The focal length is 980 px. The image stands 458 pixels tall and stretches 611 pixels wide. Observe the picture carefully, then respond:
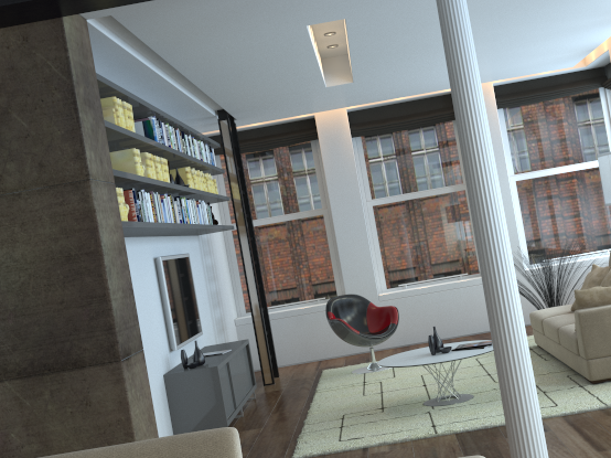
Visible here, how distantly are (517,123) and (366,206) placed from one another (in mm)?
2178

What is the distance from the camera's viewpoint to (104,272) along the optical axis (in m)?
5.37

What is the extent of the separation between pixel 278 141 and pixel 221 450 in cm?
950

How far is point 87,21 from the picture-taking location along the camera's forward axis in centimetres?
593

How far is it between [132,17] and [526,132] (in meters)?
7.35

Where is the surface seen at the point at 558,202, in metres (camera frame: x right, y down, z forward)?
(3.18, -0.33, 12.20)

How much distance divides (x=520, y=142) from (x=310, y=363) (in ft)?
12.5

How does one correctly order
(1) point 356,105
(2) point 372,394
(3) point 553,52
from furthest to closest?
1. (1) point 356,105
2. (3) point 553,52
3. (2) point 372,394

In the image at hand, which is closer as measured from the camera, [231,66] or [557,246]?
[231,66]

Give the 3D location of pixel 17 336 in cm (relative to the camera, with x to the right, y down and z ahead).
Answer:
(-158, 59, 540)

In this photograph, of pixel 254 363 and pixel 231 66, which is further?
pixel 254 363

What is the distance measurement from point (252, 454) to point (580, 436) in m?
2.45

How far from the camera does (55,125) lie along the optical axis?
17.7ft

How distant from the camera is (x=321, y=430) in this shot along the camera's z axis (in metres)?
7.51

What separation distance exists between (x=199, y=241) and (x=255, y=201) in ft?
6.49

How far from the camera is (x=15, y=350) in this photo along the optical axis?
5401 mm

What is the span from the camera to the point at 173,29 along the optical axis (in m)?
6.48

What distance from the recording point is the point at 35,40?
540 centimetres

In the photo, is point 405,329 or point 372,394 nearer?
point 372,394

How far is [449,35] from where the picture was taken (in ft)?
16.3

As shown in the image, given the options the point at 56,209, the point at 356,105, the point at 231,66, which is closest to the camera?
the point at 56,209

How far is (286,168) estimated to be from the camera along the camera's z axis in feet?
41.0

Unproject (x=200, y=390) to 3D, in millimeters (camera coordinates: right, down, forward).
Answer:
(-852, 1306, 7942)
